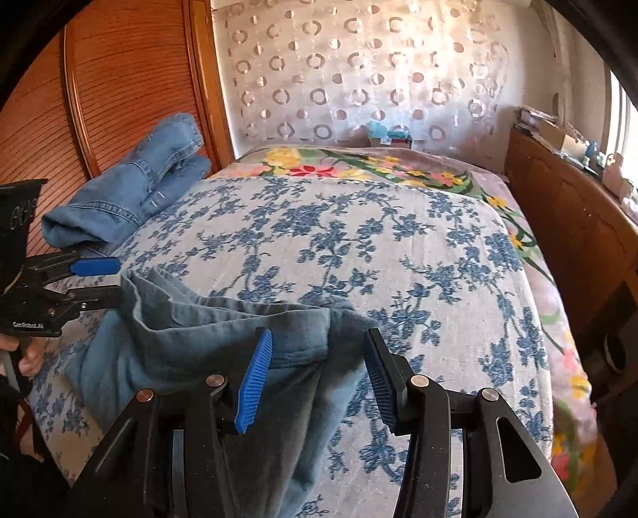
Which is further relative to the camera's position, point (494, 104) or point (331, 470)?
point (494, 104)

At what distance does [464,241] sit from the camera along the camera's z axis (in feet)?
0.773

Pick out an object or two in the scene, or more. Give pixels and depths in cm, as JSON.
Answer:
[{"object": "floral blanket", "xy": [359, 167], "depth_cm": 105.6}]

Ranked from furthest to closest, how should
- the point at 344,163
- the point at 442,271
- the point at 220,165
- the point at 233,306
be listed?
the point at 220,165
the point at 344,163
the point at 442,271
the point at 233,306

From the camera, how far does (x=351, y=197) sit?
0.304m

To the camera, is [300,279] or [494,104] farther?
[494,104]

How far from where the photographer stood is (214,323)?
141 mm

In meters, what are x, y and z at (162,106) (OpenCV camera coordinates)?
(-0.696, -0.765, 0.775)

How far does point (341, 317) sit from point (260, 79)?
90.10 inches

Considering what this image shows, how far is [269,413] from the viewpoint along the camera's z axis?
4.73 inches

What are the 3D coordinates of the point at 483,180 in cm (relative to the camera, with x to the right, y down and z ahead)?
(83.4, -46.9, 96.9)

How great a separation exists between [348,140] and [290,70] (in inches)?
31.28

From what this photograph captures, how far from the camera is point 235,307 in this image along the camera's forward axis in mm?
181

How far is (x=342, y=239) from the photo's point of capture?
0.246m

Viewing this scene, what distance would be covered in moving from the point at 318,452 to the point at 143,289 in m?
0.172

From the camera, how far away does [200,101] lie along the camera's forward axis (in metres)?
0.980

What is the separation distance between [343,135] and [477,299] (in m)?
2.019

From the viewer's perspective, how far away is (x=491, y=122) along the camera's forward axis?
1296 millimetres
